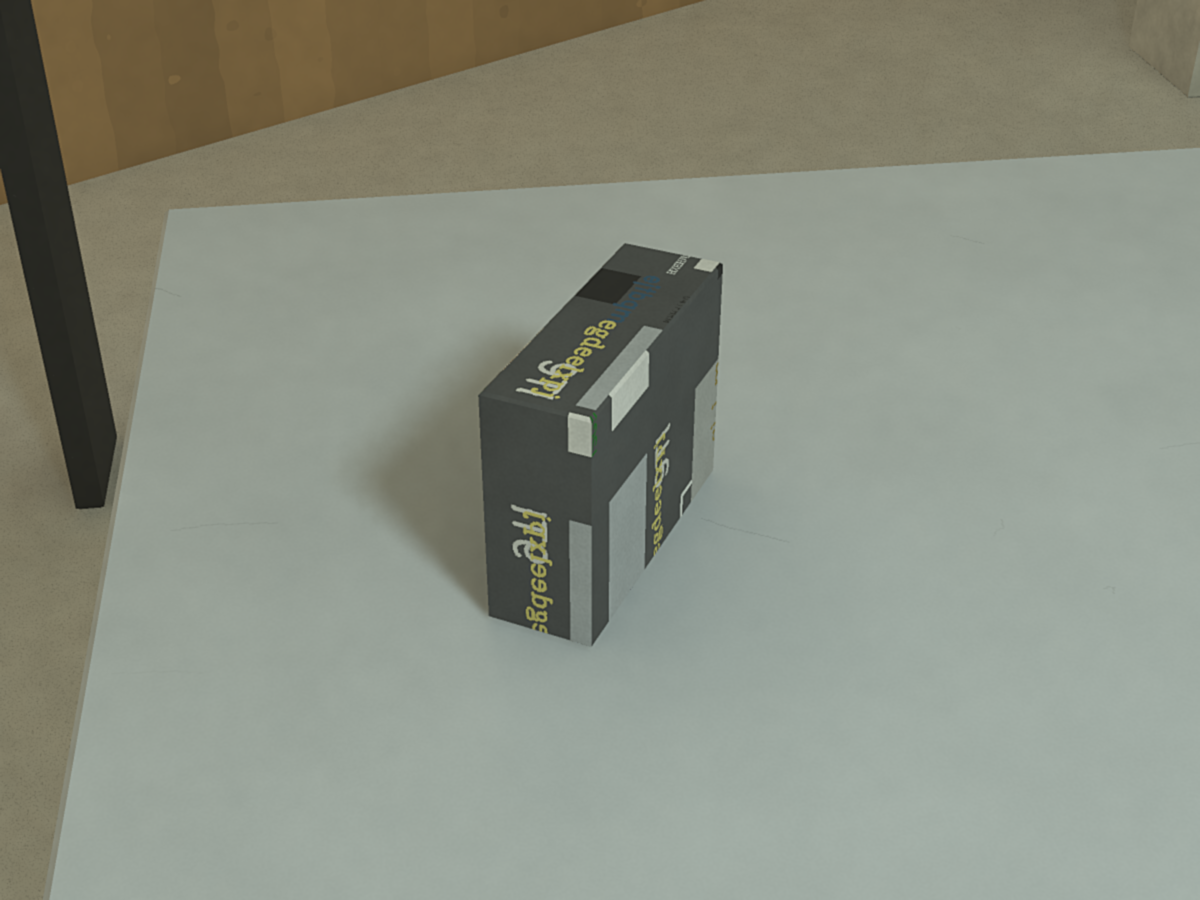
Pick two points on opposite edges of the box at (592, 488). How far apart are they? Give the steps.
Actual size ≈ 10.0 cm
Opposite edges: (585, 644), (604, 264)
Size in pixels = √((604 - 585)² + (644 - 264)²) = 380 px
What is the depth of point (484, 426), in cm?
38.2
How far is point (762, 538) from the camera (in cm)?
44.3
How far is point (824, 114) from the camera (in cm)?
271.4
